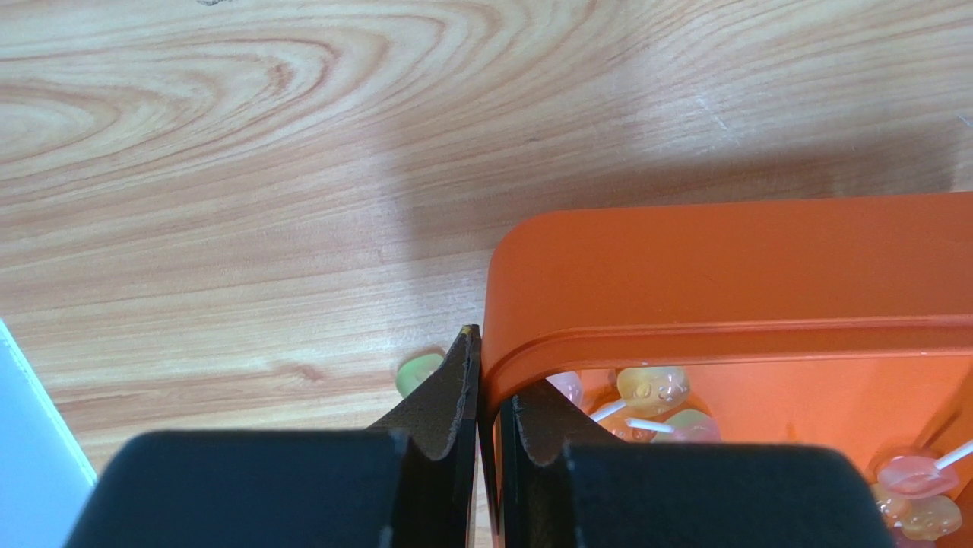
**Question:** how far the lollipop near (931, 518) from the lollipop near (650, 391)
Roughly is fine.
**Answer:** 13 cm

